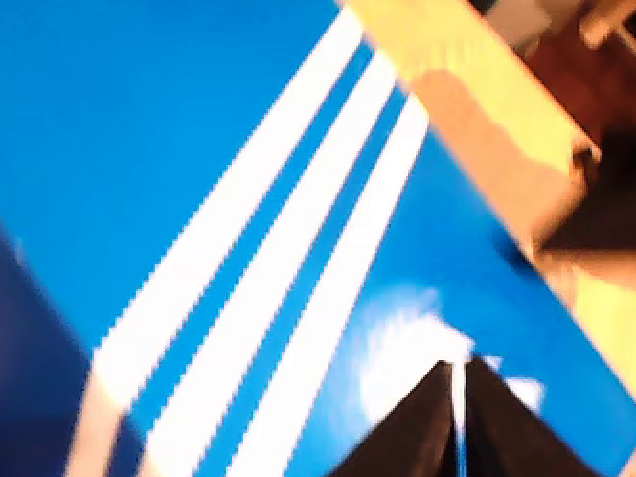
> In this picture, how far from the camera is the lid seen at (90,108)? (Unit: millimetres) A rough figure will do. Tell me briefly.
Estimated at 276 millimeters.
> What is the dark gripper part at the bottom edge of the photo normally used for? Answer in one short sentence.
It is used to grasp and hold objects.
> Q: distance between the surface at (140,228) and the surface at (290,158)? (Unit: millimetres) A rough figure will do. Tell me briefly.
Around 71 millimeters, point to point.
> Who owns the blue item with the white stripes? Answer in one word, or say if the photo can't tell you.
Unknown
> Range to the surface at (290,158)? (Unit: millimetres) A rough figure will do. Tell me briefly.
Close to 313 millimeters.
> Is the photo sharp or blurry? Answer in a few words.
Blurry and low in detail
